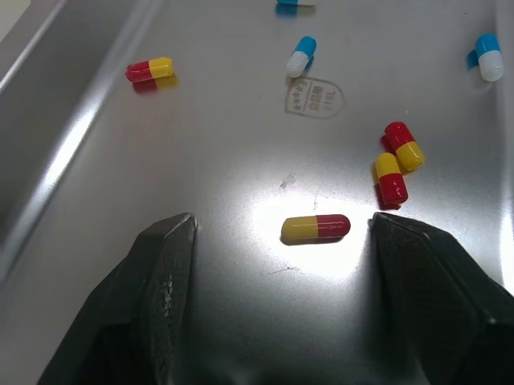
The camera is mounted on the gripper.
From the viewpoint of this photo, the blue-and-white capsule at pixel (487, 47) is 12 cm away.
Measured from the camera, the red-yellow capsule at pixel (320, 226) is 10 cm away.
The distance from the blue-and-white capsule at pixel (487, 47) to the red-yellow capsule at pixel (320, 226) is 10 cm.
